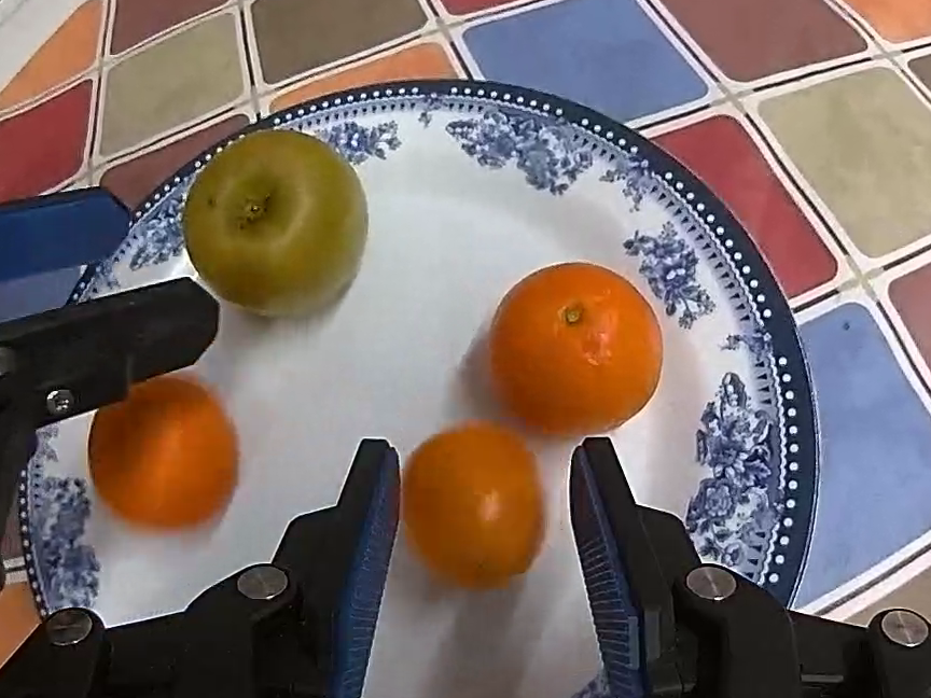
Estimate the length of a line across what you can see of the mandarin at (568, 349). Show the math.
Real size: about 3.9 cm
Edge pixels: (485, 357), (663, 341)
Size in the image = sqrt((663 - 485)^2 + (357 - 341)^2) = 179 px
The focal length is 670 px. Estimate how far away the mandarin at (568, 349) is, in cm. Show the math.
Depth = focal length * real size / size in the image = 670 * 3.9 / 179 = 14.6 cm
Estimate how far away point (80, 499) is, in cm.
15.5
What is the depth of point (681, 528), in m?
0.090
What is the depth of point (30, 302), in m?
0.203
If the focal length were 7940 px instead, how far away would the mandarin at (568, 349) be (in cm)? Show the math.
Depth = focal length * real size / size in the image = 7940 * 3.9 / 179 = 173.0 cm
